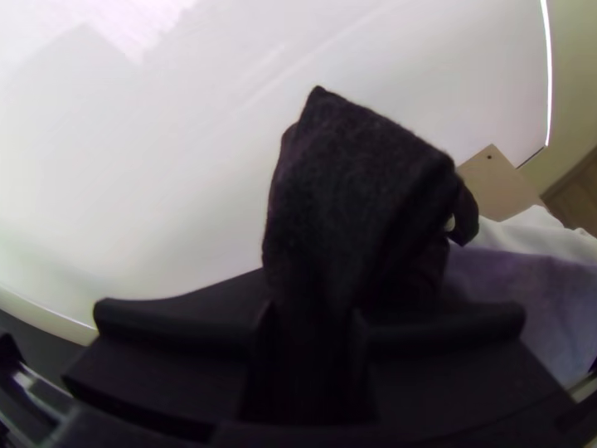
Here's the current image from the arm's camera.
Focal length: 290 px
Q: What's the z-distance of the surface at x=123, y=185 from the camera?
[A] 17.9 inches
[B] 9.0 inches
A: A
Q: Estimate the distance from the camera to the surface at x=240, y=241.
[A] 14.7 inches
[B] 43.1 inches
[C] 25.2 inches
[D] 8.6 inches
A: C
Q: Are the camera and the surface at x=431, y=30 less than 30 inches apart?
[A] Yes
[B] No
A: A
